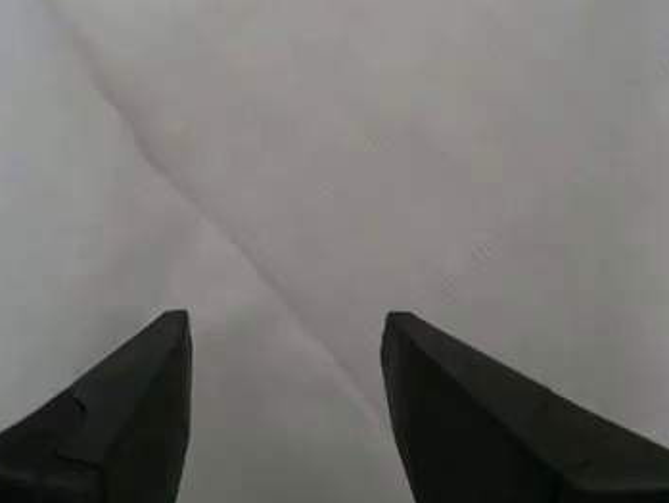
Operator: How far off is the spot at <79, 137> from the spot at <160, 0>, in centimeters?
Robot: Around 4.0 cm, point to point.
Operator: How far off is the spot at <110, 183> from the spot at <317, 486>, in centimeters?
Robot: Around 8.4 cm, point to point.
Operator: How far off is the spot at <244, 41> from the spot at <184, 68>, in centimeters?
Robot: Around 1.6 cm, point to point.
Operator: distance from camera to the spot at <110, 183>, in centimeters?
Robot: It's roughly 14.6 cm from the lens.
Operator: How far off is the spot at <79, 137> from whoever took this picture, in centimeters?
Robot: It's 14.8 cm away.
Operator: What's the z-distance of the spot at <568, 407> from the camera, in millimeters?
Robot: The spot at <568, 407> sits about 76 mm away.
